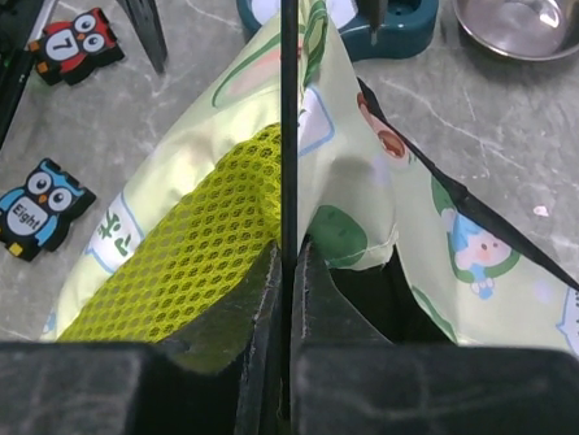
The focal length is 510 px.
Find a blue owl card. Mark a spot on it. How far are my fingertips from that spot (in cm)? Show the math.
Where the fingertips would meet: at (292, 255), depth: about 14.9 cm
Blue owl card: at (39, 211), depth: about 37.9 cm
Ahead = object depth - fingertip depth = 37.9 - 14.9 = 23.0 cm
Right of the fingertips: about -19.8 cm
Down from the fingertips: about -0.4 cm
Distance = sqrt(ahead^2 + right^2 + down^2) = sqrt(23.0^2 + (-19.8)^2 + (-0.4)^2) = 30.4 cm
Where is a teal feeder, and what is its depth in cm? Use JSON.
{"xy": [406, 31], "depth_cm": 40.1}
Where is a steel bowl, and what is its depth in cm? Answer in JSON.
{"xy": [527, 0], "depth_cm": 43.4}
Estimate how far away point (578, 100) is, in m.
0.41
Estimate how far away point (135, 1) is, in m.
0.16
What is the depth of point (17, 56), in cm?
44.5
